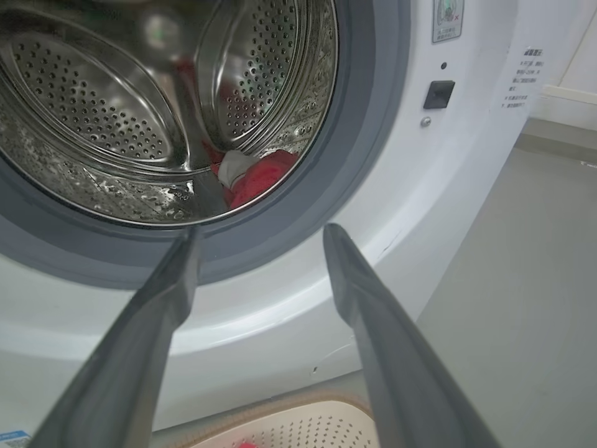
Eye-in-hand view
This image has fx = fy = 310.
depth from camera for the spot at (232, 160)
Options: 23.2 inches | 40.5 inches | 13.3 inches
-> 23.2 inches
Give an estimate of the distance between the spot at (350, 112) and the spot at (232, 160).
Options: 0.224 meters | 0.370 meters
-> 0.370 meters
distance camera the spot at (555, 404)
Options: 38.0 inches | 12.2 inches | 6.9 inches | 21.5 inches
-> 21.5 inches
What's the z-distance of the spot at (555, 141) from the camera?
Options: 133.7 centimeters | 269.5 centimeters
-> 133.7 centimeters
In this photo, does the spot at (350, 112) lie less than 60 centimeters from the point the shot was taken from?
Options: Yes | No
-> Yes
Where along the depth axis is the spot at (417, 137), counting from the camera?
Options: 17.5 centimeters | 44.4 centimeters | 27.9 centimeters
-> 27.9 centimeters
